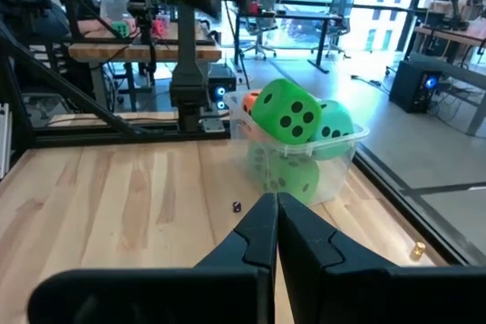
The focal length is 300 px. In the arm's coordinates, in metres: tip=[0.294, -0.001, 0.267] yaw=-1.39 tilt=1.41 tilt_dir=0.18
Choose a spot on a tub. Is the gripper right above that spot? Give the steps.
Tub: pixel (337, 170)
Where the gripper would land: below the picture
Offset right in the picture: about 0.141 m
Offset up in the picture: about 0.359 m
Picture right, in the arm's axes = (cos(yaw), sin(yaw)) = (cos(-1.39), sin(-1.39)) = (0.180, -0.984)
Picture up, in the arm's axes = (-sin(yaw), cos(yaw)) = (0.984, 0.180)
Move = offset right * picture right + offset up * picture up = 0.141 * (0.180, -0.984) + 0.359 * (0.984, 0.180) = (0.379, -0.074) m
Target = tip + move = (0.294, -0.001) + (0.379, -0.074) = (0.673, -0.075) m
Distance to move = sqrt(0.379^2 + (-0.074)^2) = 0.386 m
Lined up (within 0.02 m)? 0.386 >= 0.02, so no
